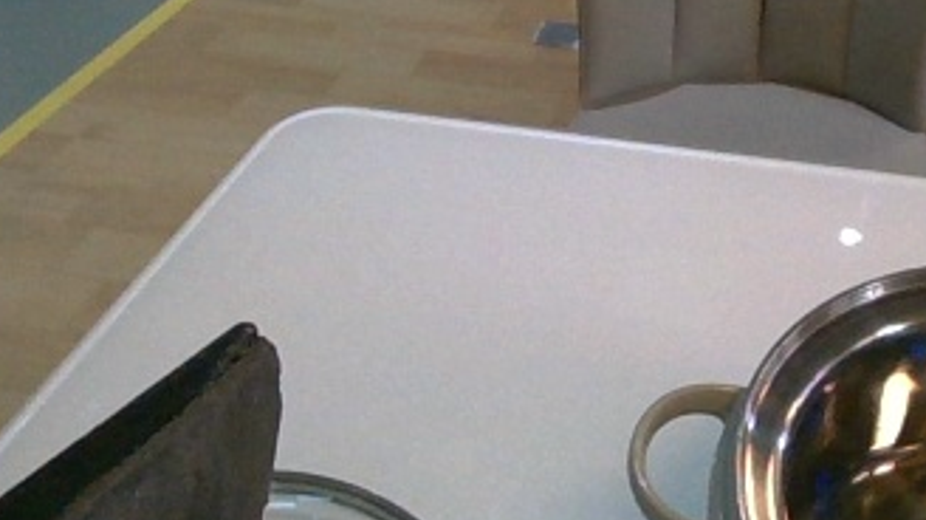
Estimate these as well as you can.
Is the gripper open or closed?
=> Can't tell; only one finger is clearly visible
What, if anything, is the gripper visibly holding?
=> Nothing that can be seen
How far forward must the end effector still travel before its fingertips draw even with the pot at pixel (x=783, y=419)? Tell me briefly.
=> Still 220 millimeters.
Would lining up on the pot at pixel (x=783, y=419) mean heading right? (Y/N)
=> Y
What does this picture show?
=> A white table with rounded corners holds a shiny metal pot and a partly visible round glassy item, with a dark gripper finger at the lower left and a chair and wood-look floor behind.
